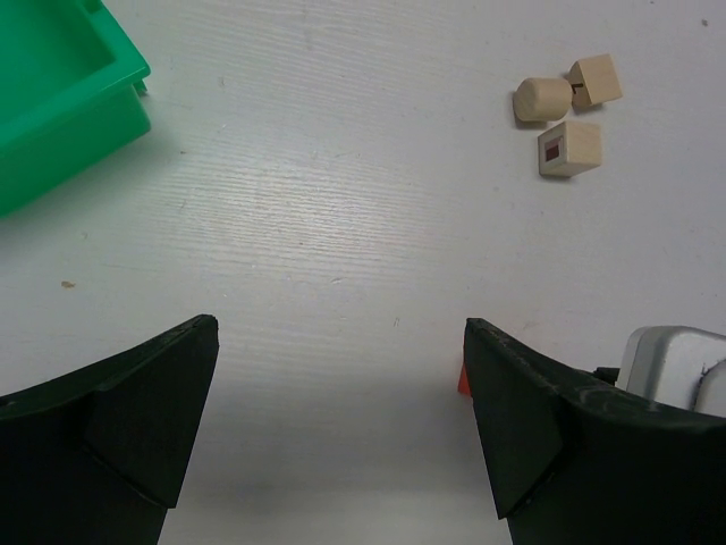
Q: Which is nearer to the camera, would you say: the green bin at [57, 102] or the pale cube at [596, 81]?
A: The green bin.
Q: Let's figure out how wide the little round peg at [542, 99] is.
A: ~3.9 centimetres.
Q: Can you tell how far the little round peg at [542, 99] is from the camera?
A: ~30.4 centimetres.
